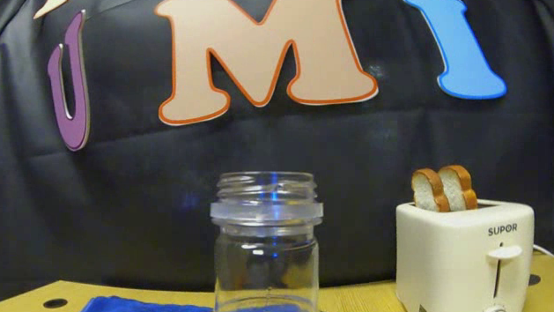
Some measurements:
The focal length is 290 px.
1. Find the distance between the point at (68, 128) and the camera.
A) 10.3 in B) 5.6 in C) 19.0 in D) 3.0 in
C)
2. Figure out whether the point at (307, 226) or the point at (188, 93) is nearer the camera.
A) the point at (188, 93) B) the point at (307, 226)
B)
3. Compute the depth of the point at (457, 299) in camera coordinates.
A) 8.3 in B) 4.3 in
A)
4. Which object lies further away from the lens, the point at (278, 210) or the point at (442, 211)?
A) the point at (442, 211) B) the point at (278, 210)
A)
